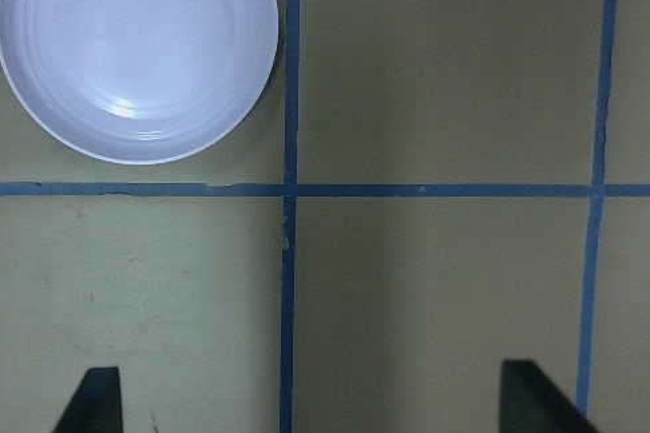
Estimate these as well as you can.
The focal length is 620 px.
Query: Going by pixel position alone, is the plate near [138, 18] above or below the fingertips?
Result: Above
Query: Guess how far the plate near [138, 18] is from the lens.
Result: About 45.6 centimetres
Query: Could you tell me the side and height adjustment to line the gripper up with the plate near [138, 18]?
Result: 10.4 centimetres left, then 12.4 centimetres up
